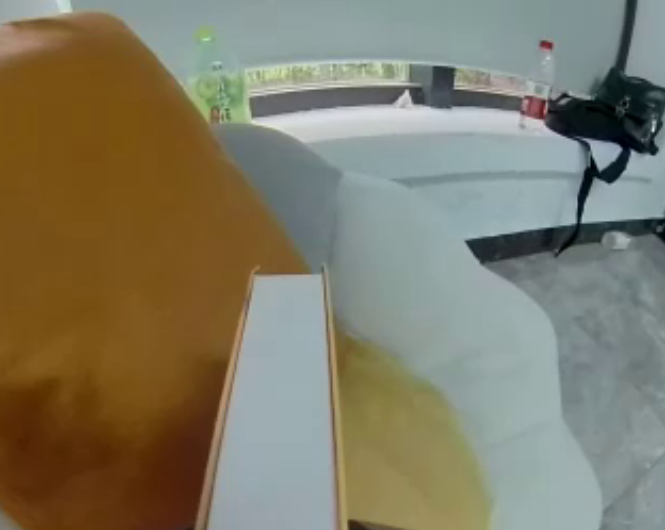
In terms of distance to the camera, between point column 525, row 209 and point column 388, row 122 the larger belongs to point column 525, row 209.
A straight line from point column 469, row 143 to point column 563, row 318 would be 507 mm long.
Of point column 469, row 143 and point column 525, row 258, the one nearer the lens is point column 469, row 143.
